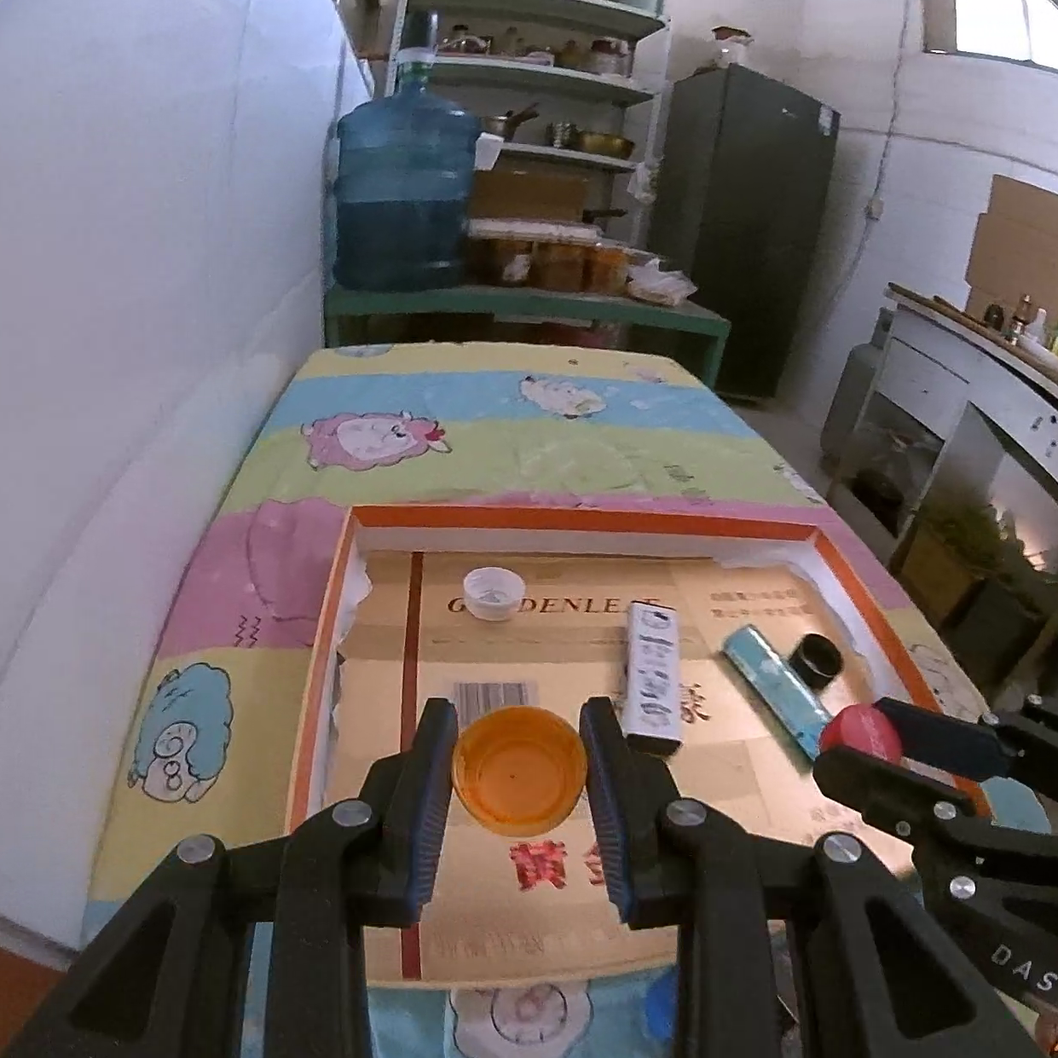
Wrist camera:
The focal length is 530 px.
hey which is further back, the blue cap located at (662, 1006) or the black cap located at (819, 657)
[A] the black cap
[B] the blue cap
A
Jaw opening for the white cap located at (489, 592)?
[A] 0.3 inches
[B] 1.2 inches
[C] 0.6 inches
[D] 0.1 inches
B
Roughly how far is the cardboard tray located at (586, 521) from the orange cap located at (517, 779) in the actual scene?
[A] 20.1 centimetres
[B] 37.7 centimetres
A
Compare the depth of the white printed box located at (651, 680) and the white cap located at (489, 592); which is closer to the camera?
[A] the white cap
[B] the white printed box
B
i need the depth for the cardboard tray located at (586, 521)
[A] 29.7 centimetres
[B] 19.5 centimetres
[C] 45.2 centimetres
A
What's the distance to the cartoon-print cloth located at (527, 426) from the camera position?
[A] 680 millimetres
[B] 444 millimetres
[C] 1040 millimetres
B
